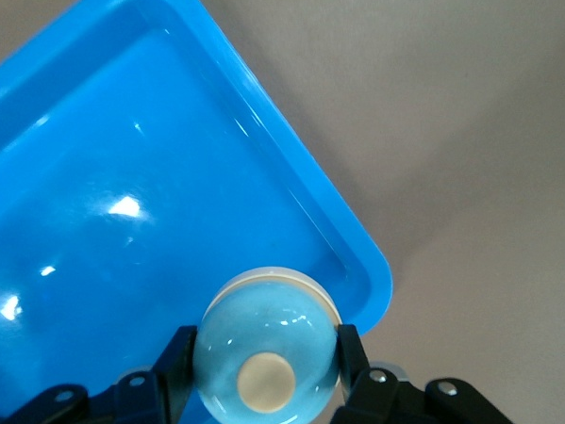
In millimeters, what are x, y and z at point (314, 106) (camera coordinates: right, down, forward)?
(22, -72, 246)

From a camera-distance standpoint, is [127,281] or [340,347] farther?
[127,281]

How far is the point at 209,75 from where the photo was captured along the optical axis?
0.234m

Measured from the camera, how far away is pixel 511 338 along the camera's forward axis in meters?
0.271

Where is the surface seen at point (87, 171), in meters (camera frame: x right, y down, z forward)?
(-0.132, -0.027, 0.248)

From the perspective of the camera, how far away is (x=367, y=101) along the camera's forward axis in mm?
246

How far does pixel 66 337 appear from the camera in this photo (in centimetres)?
26.4

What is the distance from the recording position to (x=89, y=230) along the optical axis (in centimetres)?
25.4

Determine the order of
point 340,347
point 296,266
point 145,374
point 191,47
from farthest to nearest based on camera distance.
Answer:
point 296,266 > point 191,47 > point 340,347 > point 145,374

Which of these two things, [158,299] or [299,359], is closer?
[299,359]

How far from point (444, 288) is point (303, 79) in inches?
7.13

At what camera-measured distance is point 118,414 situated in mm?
95

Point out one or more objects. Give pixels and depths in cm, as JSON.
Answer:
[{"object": "blue bell", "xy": [265, 357], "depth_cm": 12.5}]

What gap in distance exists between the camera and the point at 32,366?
266 millimetres

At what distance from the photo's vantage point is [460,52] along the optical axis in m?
0.241

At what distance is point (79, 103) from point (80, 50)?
0.120 feet

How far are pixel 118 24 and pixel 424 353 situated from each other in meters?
0.307

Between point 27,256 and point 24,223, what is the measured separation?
23 millimetres
